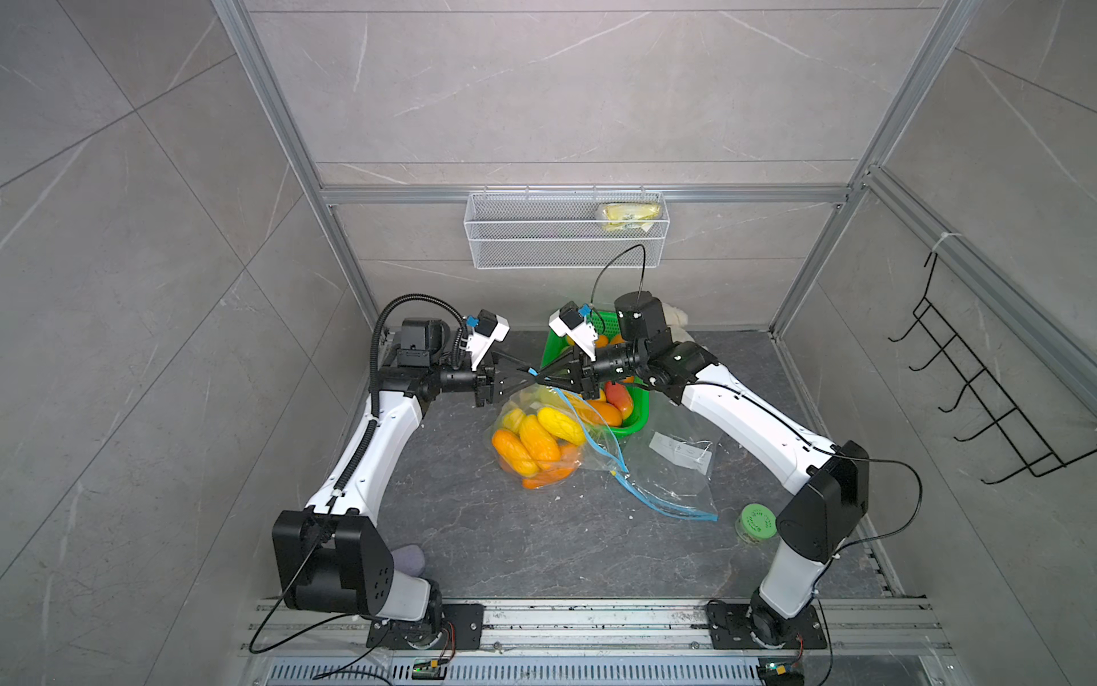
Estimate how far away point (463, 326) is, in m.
0.647
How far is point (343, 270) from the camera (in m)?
1.070
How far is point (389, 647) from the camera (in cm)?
72.6
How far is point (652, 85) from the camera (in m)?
0.781
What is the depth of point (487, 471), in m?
0.951
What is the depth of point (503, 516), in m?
0.887
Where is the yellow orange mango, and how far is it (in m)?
(510, 447), 0.835 m
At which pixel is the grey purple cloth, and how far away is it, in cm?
(411, 559), 80.4 cm
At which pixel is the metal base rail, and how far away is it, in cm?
(305, 642), 75.1 cm
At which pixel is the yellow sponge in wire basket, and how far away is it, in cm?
(616, 215), 86.9 cm
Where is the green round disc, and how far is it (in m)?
(763, 519), 0.832 m
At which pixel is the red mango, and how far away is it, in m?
(617, 395), 1.022 m
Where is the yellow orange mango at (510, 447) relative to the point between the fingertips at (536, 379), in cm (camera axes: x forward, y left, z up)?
13.8, 5.9, -14.2
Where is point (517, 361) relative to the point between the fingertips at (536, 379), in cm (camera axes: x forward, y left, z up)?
3.1, 3.5, 3.0
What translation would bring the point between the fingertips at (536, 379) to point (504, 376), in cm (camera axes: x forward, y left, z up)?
-3.4, 4.9, 0.6
